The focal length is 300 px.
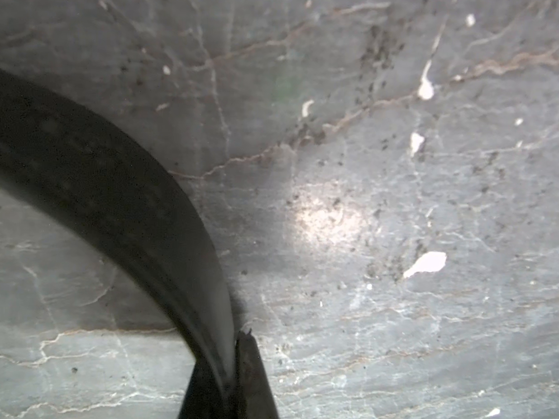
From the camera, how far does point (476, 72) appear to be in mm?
78

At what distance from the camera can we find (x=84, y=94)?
6.1cm

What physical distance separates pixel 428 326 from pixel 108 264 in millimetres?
105

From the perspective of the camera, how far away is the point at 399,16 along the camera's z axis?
0.226 feet

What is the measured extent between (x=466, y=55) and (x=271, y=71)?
4.5cm

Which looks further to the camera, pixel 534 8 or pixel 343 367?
pixel 343 367

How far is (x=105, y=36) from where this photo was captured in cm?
5.7

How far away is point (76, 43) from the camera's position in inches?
2.21

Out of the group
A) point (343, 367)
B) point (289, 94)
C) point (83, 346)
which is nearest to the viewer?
point (289, 94)

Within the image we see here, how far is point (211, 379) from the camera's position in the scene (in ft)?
0.22

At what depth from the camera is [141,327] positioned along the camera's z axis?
0.302ft

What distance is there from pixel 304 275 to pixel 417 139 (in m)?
0.05

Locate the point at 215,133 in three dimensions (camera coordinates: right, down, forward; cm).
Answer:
(-1.6, -1.7, 7.1)

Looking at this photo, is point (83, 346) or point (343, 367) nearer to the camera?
point (83, 346)

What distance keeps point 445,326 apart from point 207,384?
0.09 meters

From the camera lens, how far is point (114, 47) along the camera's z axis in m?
0.06

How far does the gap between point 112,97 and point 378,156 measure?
0.07 m

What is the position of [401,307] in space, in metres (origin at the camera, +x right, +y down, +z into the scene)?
(0.038, 0.029, 0.109)

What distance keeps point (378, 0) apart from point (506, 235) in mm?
76

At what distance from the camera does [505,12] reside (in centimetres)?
7.4

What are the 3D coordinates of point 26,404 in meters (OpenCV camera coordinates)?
(-0.090, 0.065, 0.098)

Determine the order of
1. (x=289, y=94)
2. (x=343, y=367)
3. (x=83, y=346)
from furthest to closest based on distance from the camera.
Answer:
(x=343, y=367) > (x=83, y=346) > (x=289, y=94)
